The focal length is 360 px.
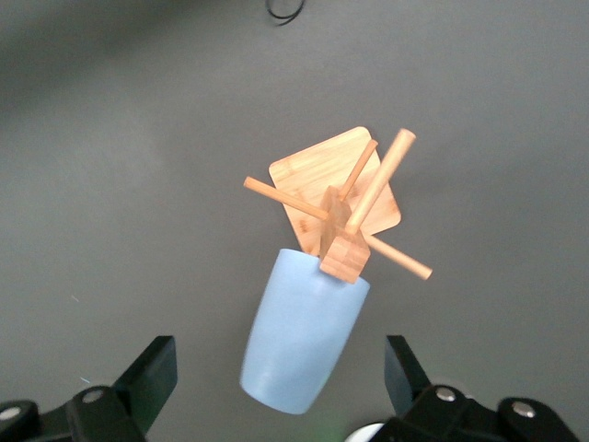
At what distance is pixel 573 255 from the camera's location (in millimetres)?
554

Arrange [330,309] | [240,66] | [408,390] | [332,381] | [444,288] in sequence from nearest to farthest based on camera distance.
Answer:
1. [408,390]
2. [330,309]
3. [240,66]
4. [444,288]
5. [332,381]

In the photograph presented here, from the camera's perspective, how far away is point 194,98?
54.3 centimetres

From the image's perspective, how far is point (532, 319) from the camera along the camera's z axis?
1.898 feet

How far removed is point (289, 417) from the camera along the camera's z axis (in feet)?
2.112

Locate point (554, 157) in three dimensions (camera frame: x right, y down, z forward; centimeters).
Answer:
(38.5, -9.6, 52.8)

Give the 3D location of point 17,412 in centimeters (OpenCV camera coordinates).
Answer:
(-7.6, 5.2, 9.6)

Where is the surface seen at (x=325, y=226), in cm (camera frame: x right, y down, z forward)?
(2.4, 0.3, 30.7)

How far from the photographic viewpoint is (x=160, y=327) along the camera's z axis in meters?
0.623

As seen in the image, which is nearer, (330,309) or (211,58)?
(330,309)

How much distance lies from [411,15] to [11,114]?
63.6 centimetres

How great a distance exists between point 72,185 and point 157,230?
15.9 cm

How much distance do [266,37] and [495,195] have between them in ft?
1.377

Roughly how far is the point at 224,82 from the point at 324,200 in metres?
0.234

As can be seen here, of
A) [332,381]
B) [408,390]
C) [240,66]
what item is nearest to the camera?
[408,390]

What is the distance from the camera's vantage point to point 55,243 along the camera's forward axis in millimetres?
605

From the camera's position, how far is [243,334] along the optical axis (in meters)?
0.617

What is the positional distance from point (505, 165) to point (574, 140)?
102 mm

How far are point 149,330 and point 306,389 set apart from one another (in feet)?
1.538

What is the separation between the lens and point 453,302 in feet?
1.907

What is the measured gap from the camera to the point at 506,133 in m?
0.525
